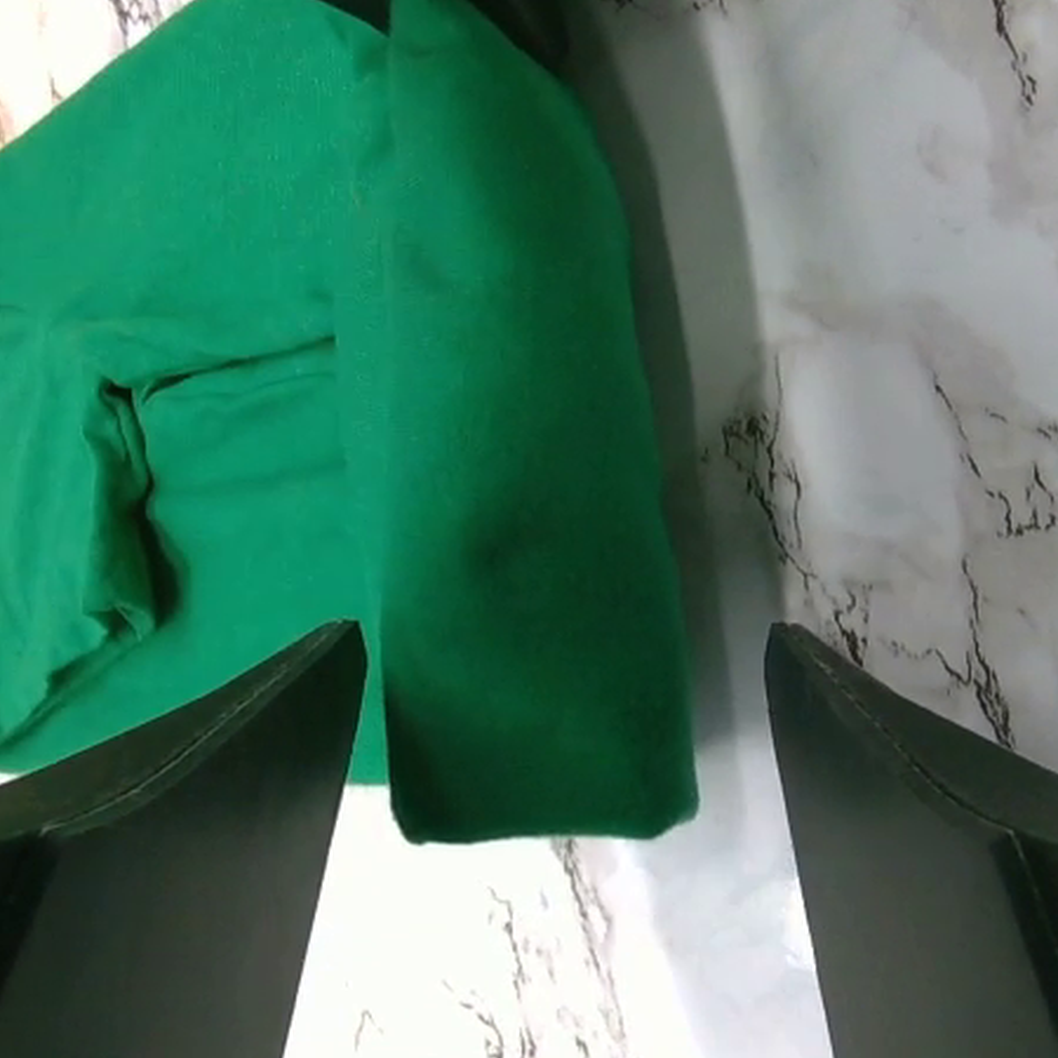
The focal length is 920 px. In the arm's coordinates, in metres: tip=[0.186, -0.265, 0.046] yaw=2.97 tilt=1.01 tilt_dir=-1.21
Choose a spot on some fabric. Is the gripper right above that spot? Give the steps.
Fabric: pixel (259, 356)
Going straight down, the gripper lands at: (564, 646)
Gap right in the image ≈ -0.119 m
Gap up in the image ≈ 0.059 m
Image right, in the arm's axes = (cos(yaw), sin(yaw)) = (cos(2.97), sin(2.97)) = (-0.985, 0.171)
Image up, in the arm's axes = (-sin(yaw), cos(yaw)) = (-0.171, -0.985)
Move = gap right × image right + gap up × image up = -0.119 × (-0.985, 0.171) + 0.059 × (-0.171, -0.985) = (0.107, -0.078) m
New position = tip + move = (0.186, -0.265) + (0.107, -0.078) = (0.293, -0.343) m
Length of the move = √(0.107² + (-0.078)²) = 0.132 m
Lined up (within 0.02 m)? 0.132 ≥ 0.02, so no
